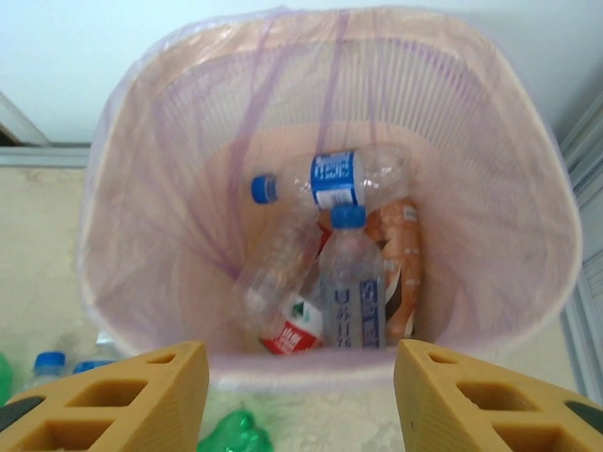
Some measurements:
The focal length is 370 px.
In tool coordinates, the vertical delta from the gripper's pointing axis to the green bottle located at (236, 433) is 274 mm down.
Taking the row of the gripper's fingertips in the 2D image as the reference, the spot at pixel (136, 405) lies below it.
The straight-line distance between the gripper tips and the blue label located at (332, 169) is 272 mm.
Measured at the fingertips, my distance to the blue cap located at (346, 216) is 248 mm.
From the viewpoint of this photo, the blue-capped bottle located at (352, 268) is 331 mm away.
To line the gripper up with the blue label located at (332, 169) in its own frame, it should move 27 mm right and 40 mm down.
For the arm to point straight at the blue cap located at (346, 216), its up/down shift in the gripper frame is 72 mm down.
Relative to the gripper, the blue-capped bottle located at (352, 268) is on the right.
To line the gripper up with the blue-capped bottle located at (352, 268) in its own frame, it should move 44 mm right and 112 mm down.
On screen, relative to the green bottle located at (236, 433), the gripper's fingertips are higher.
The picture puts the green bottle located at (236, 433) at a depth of 362 mm.
